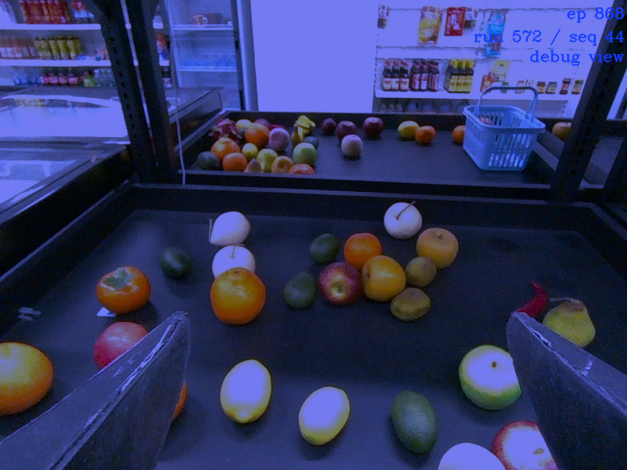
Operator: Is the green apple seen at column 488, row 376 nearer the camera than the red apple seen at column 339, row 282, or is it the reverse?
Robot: The green apple
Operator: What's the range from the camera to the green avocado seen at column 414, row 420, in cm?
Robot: ~48.6 centimeters
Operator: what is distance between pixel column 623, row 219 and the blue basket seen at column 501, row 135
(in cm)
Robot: ~45.0 centimeters
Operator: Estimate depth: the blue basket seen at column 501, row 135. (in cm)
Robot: ~123.0 centimeters
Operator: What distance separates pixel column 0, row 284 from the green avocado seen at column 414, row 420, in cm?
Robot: ~71.7 centimeters
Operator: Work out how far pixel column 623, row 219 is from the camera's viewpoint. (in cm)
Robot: ~90.6 centimeters
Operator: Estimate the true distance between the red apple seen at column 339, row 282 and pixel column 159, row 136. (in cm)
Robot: ~68.0 centimeters
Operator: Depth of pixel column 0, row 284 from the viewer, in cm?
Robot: ~67.7 centimeters
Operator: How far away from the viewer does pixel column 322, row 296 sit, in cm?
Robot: ~72.5 centimeters
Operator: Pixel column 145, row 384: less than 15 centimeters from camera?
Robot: Yes
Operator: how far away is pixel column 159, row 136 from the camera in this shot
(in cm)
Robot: ~105.1 centimeters
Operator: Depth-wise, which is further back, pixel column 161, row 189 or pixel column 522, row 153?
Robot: Pixel column 522, row 153
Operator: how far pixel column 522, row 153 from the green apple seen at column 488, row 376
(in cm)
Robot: ~97.4 centimeters
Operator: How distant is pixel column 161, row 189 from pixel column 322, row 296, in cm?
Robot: ~58.4 centimeters
